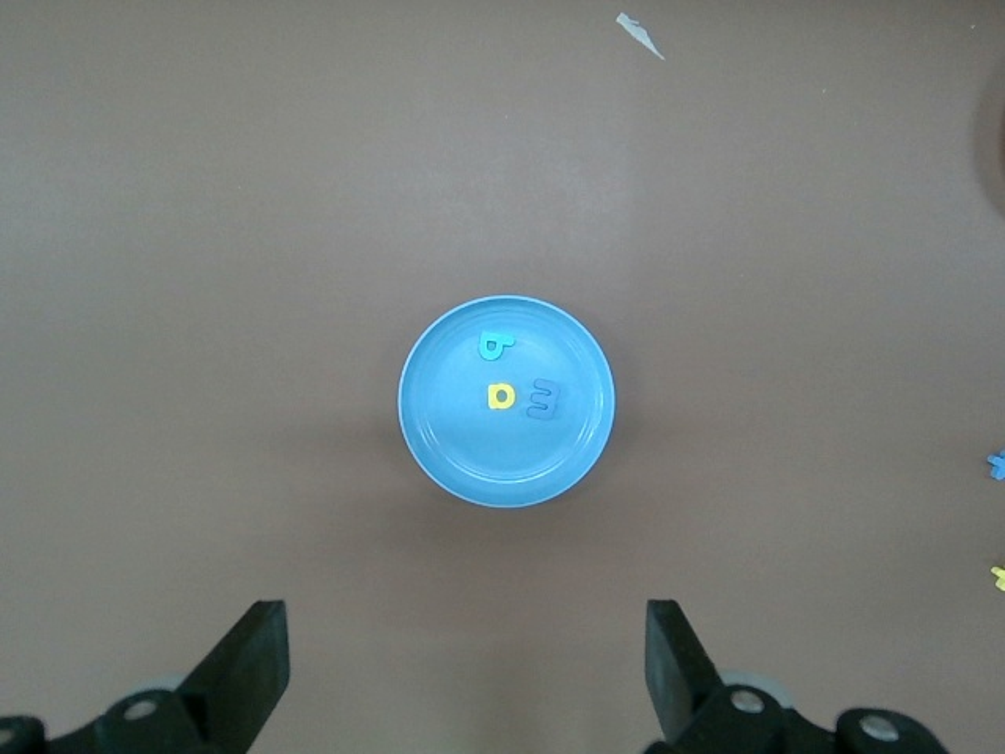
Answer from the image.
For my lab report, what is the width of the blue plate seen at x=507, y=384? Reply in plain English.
7.7 inches or so.
